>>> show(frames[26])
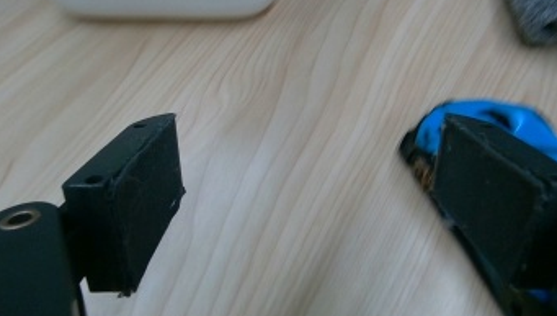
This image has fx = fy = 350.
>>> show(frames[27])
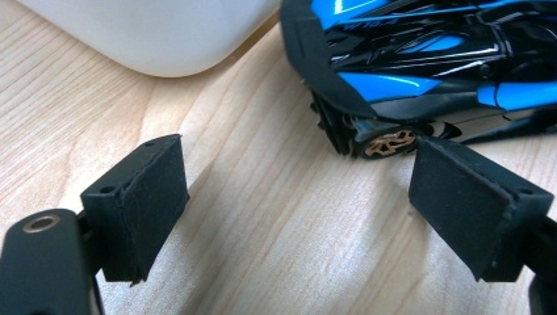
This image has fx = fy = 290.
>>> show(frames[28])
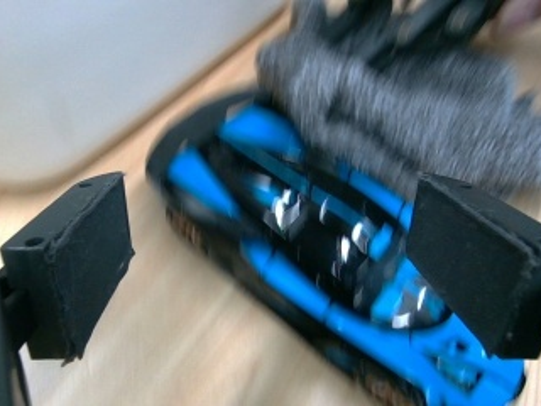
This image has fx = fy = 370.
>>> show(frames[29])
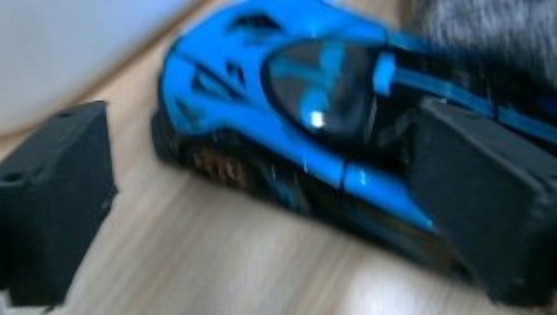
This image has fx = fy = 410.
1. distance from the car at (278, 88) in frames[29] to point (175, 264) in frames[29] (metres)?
It's about 0.056 m.
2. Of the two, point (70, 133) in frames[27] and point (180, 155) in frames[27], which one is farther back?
I'd go with point (70, 133) in frames[27].
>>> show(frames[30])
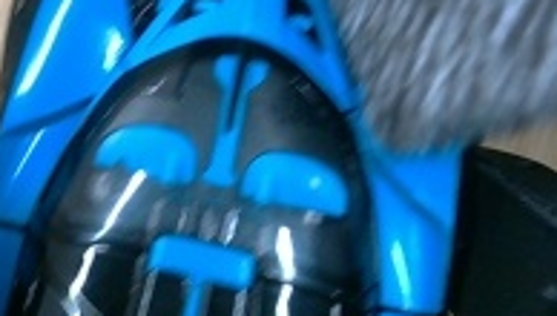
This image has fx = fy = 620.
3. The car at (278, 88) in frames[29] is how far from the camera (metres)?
Approximately 0.115 m.
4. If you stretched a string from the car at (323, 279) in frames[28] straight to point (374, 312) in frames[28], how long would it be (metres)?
About 0.019 m apart.
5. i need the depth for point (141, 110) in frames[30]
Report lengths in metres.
Maybe 0.076 m.
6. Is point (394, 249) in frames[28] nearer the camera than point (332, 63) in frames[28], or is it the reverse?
Point (394, 249) in frames[28] is closer to the camera.
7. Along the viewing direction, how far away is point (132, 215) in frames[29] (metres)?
0.115 m or so.
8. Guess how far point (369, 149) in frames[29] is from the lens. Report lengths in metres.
About 0.105 m.
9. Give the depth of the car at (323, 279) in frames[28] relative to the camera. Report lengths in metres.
Its depth is about 0.126 m.
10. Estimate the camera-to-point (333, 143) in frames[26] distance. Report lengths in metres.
About 0.203 m from the camera.
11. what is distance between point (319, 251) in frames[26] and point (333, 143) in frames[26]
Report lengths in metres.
About 0.062 m, straight-line.
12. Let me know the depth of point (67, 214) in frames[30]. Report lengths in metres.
I'd estimate 0.072 m.
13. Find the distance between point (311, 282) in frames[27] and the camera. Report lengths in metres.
That's 0.089 m.
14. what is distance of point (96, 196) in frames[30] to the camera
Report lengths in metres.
The camera is 0.073 m from point (96, 196) in frames[30].
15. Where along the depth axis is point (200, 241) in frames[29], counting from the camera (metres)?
Maybe 0.116 m.
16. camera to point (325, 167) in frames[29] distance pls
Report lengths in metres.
Looks like 0.108 m.
